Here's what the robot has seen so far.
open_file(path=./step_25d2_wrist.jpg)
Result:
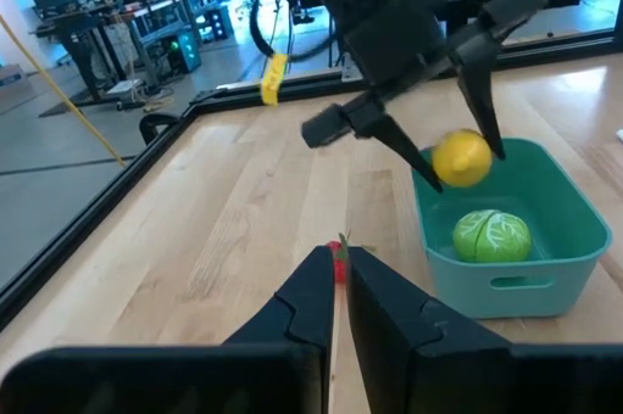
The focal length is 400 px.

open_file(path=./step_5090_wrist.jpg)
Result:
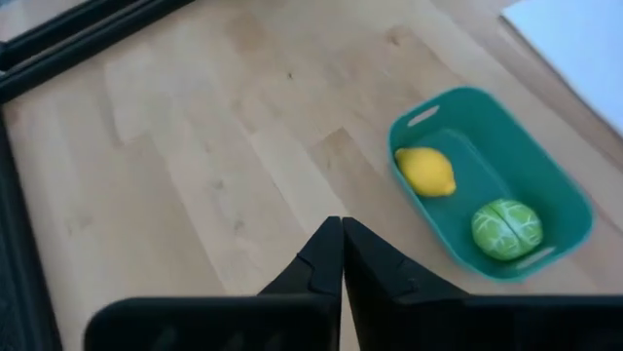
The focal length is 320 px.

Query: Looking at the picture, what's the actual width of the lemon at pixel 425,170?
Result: 4.3cm.
